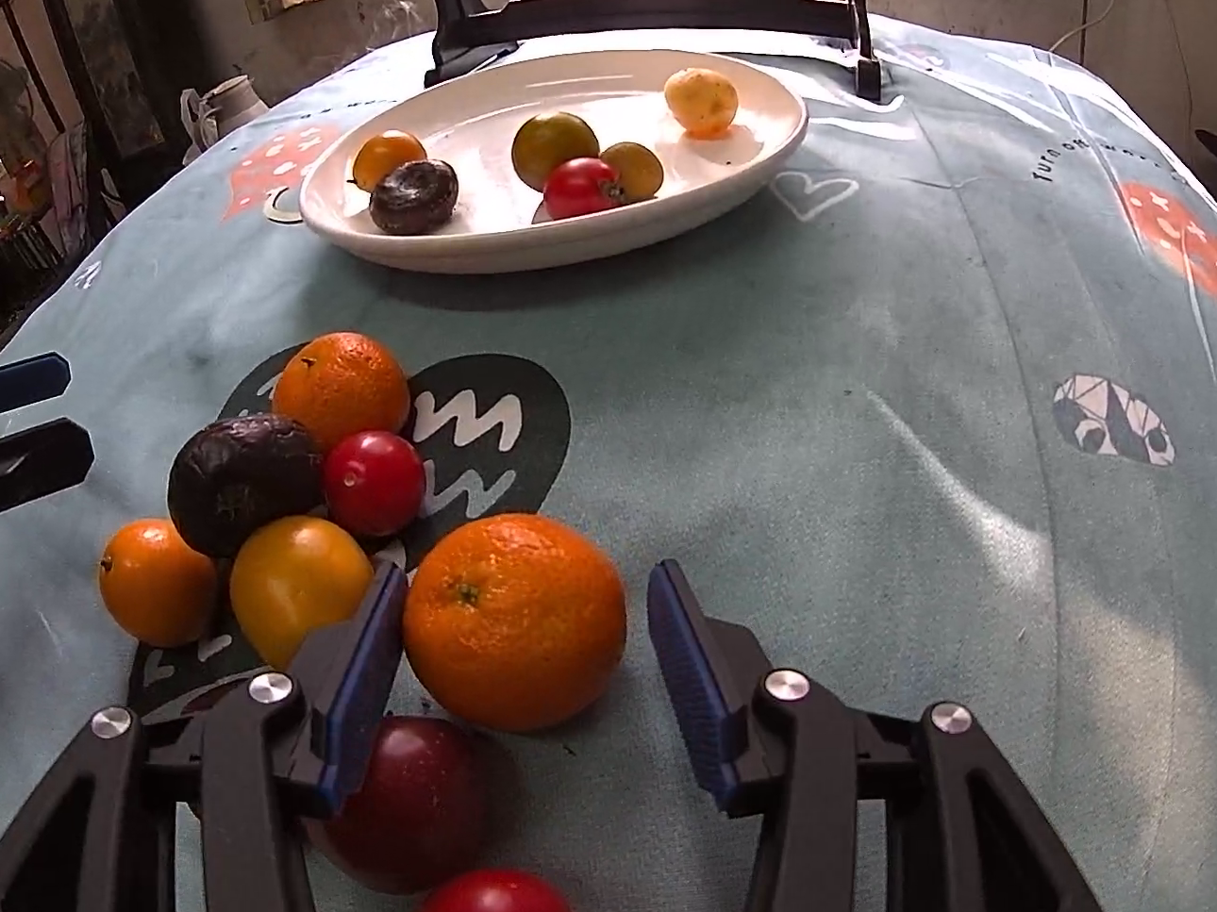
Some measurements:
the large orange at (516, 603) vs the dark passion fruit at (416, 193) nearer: large orange
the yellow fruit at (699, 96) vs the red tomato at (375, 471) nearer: red tomato
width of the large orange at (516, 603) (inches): 1.7
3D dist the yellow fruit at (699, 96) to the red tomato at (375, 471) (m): 0.235
